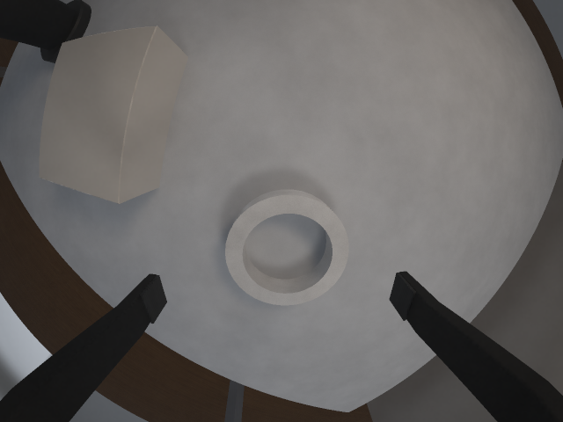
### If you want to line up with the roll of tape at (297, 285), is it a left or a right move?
right

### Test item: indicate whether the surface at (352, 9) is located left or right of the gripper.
right

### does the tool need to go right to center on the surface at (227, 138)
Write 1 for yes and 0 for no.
0

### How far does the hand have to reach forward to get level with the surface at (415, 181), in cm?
11.1

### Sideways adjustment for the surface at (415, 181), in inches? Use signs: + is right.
5.4

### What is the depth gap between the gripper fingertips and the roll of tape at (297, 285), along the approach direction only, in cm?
9.6

